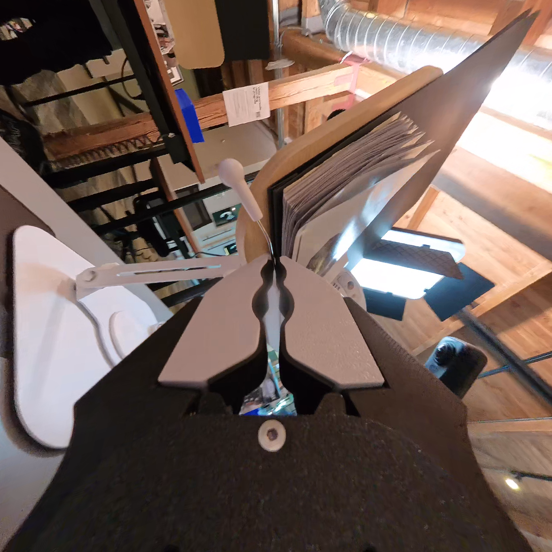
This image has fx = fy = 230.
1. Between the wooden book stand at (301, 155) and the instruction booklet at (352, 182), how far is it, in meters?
0.033m
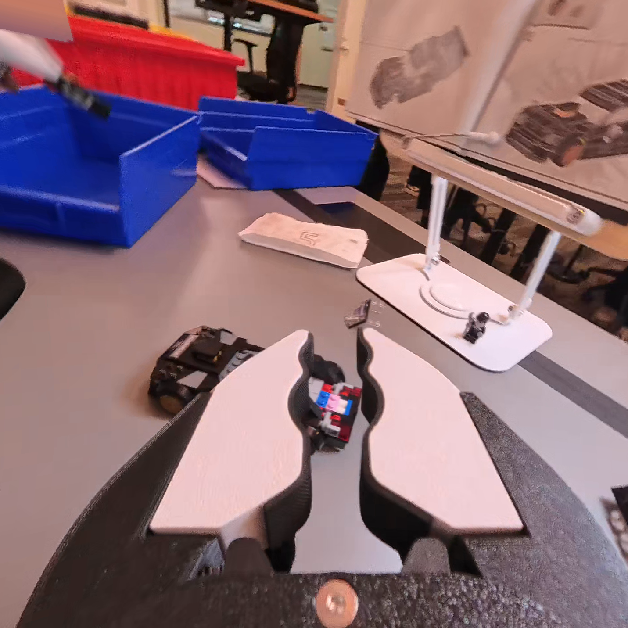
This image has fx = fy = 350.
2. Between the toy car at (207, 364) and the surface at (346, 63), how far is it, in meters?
6.166m
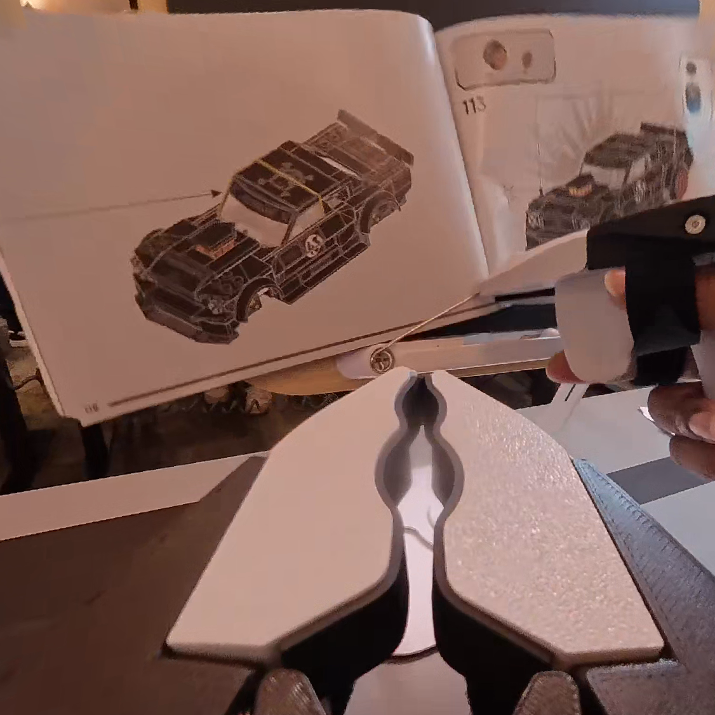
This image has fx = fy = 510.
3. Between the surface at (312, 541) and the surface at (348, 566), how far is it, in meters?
0.008m
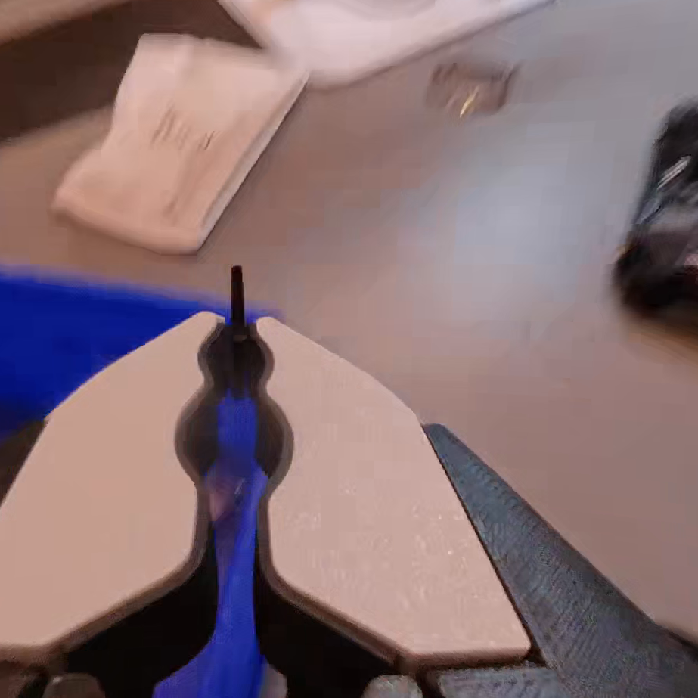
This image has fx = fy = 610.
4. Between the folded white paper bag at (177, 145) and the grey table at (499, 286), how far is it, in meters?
0.216m
